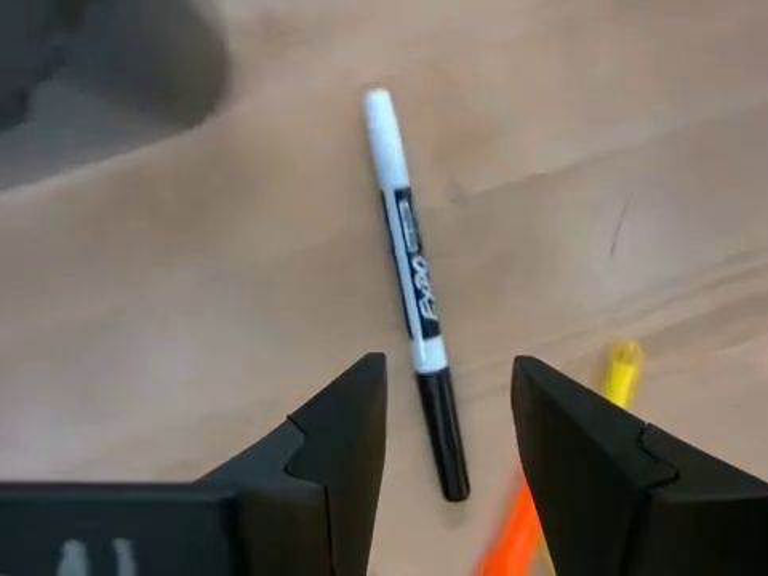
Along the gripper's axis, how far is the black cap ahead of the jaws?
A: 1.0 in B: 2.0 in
B: 2.0 in
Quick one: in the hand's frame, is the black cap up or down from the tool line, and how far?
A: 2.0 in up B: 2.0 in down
B: 2.0 in down
